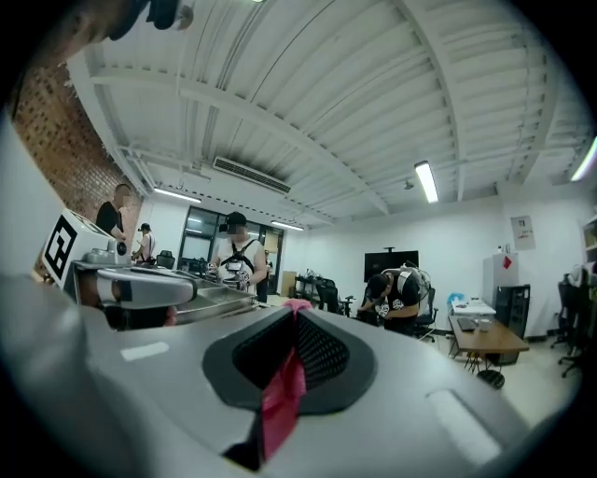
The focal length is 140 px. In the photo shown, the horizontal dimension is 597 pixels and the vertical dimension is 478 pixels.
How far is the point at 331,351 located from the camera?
0.060 m

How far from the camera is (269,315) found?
0.085 m

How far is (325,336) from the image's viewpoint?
0.220 feet

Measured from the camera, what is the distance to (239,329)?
6.4 cm

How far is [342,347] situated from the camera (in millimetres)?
55

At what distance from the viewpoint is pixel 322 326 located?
0.073 metres
